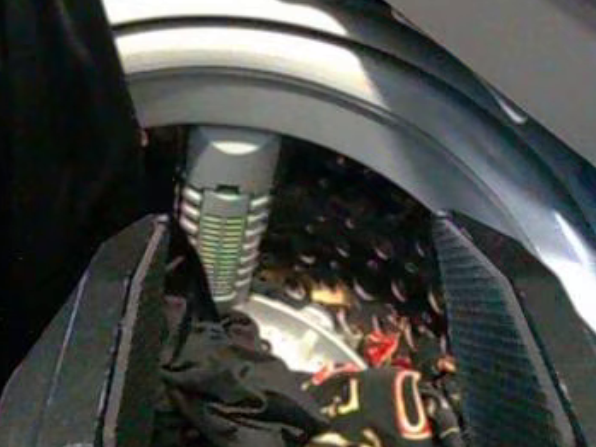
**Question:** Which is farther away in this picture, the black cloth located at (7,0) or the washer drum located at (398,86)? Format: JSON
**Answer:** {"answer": "washer drum"}

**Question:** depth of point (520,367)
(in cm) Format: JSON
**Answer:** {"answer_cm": 8.4}

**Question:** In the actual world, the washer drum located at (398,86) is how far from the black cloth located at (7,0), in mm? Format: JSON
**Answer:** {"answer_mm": 244}

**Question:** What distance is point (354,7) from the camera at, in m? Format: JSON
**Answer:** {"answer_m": 0.440}

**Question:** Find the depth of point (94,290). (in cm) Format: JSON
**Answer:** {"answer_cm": 8.7}

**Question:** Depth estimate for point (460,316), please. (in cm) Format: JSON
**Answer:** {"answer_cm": 10.7}

